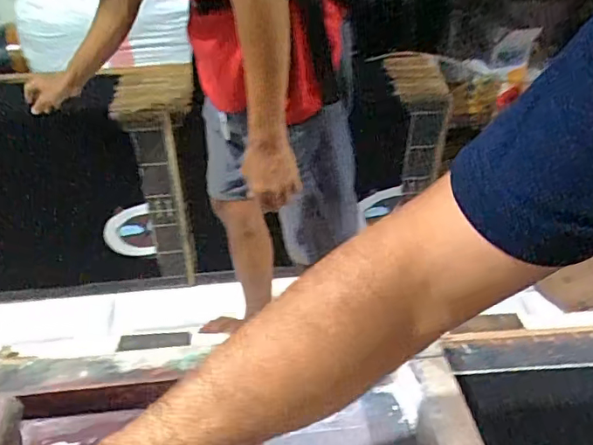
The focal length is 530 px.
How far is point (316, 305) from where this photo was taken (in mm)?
314

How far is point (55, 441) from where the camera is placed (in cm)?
46.8

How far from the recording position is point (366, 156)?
1371 millimetres

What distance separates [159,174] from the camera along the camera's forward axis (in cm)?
135.8

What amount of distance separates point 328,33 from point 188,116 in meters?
0.463

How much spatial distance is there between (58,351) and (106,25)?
108.9 centimetres

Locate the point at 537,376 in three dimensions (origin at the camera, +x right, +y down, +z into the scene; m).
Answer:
(0.239, 0.153, 0.547)

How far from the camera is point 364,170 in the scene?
140.2 centimetres

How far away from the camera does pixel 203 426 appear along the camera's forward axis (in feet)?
1.031

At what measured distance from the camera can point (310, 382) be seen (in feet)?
1.036

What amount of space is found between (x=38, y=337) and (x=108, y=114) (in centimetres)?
83.3

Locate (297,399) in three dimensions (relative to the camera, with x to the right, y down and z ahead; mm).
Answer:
(0, 106, 319)

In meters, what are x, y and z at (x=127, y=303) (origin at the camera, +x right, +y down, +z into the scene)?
(-0.540, 0.258, 1.648)

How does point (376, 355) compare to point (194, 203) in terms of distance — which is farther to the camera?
point (194, 203)

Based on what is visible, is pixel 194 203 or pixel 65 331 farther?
pixel 65 331

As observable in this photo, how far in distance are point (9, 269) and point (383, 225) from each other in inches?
58.37

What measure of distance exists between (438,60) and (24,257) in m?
1.380

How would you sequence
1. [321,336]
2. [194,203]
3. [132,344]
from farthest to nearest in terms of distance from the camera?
[194,203], [132,344], [321,336]

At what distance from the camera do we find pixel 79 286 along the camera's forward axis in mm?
1586

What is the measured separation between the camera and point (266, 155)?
29.52 inches

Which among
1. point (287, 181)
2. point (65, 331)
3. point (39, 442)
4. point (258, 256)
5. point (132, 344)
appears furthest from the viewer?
point (65, 331)

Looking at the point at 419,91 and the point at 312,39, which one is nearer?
the point at 312,39

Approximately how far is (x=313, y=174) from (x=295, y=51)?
0.205 metres
